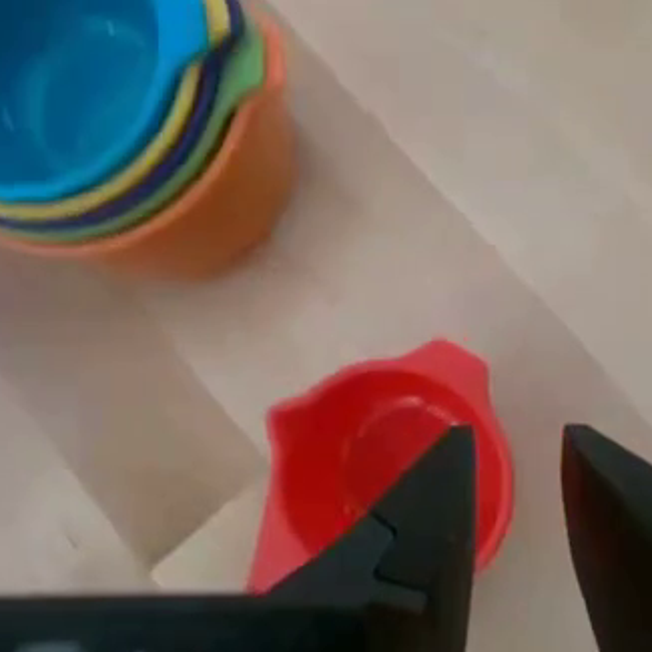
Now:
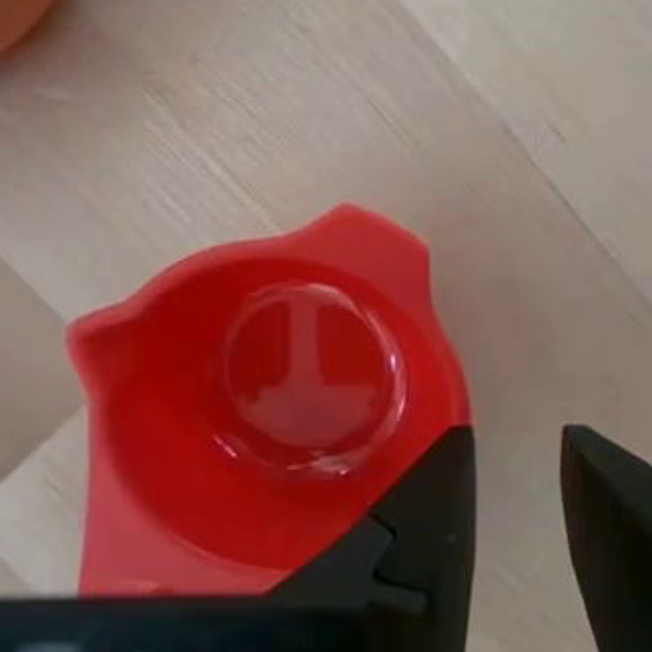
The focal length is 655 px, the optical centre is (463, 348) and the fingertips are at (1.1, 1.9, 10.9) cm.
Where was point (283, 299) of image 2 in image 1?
[399, 407]
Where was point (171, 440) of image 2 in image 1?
[315, 501]
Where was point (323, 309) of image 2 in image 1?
[424, 416]
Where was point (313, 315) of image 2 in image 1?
[417, 420]
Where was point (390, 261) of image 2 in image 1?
[464, 373]
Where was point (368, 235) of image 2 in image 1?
[450, 356]
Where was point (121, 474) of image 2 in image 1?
[287, 516]
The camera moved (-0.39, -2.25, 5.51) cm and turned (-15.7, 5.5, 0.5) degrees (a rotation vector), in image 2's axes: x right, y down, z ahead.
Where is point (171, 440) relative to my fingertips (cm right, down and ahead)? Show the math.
In image 1: (315, 501)
Lens distortion: small
With the camera's turn undone = (315, 501) rotated by (15.7, -5.5, -0.5) degrees = (252, 322)
Shift in y = 322 − 440 = -118 px
Pixels from centre = 322 − 348 = -26 px
Depth = (focal length × move down − pixels from centre × move ahead) / shift = (655 × (-2.25) − (-26) × 5.51) / (-118) = (-1473.75 − (-143.26)) / (-118) = -1330.49 / (-118) = 11.3 cm
Right of the camera = (x − centre x) × depth / focal length = (171 − 463) × 11.3 / 655 = -5.0 cm
Down from the camera = (y − centre y) × depth / focal length = (440 − 348) × 11.3 / 655 = 1.6 cm
Offset = (right, down, depth) − fingertips = (-5.0, 1.6, 11.3) − (1.1, 1.9, 10.9) = (-6.1, -0.3, 0.4) cm
Between the fingers? no
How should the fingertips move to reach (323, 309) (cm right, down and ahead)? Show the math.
In image 1: (424, 416)
Lens distortion: small
With the camera's turn undone = (424, 416) rotated by (15.7, -5.5, -0.5) degrees = (359, 235)
Shift in y = 235 − 309 = -74 px
Pixels from centre = 235 − 348 = -113 px
Depth = (focal length × move down − pixels from centre × move ahead) / shift = (655 × (-2.25) − (-113) × 5.51) / (-74) = (-1473.75 − (-622.63)) / (-74) = -851.12 / (-74) = 11.5 cm
Right of the camera = (x − centre x) × depth / focal length = (323 − 463) × 11.5 / 655 = -2.5 cm
Down from the camera = (y − centre y) × depth / focal length = (309 − 348) × 11.5 / 655 = -0.7 cm
Offset = (right, down, depth) − fingertips = (-2.5, -0.7, 11.5) − (1.1, 1.9, 10.9) = (-3.6, -2.6, 0.6) cm
Between the fingers? no
